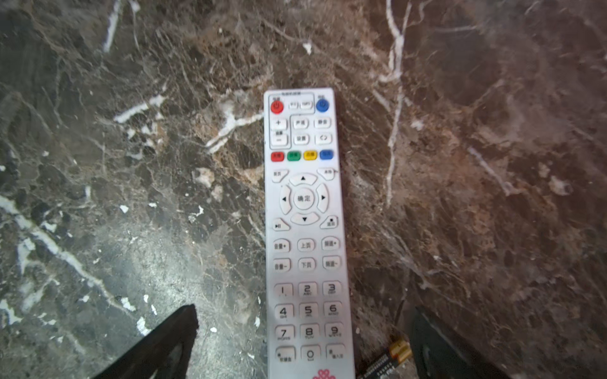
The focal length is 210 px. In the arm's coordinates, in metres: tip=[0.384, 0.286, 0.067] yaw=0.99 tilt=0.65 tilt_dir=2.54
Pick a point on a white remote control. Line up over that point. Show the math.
White remote control: at (310, 350)
Spot straight below the gripper: (298, 297)
Offset right in the picture ≈ 0.007 m
Offset up in the picture ≈ -0.028 m
Picture right, in the arm's axes = (cos(yaw), sin(yaw)) = (cos(0.99), sin(0.99)) = (0.549, 0.836)
Picture up, in the arm's axes = (-sin(yaw), cos(yaw)) = (-0.836, 0.549)
Move = offset right × picture right + offset up × picture up = 0.007 × (0.549, 0.836) + (-0.028) × (-0.836, 0.549) = (0.027, -0.010) m
New position = tip + move = (0.384, 0.286) + (0.027, -0.010) = (0.411, 0.276) m
Length of the move = √(0.027² + (-0.010)²) = 0.029 m
Lined up before moving (within 0.02 m)? 0.029 ≥ 0.02, so no
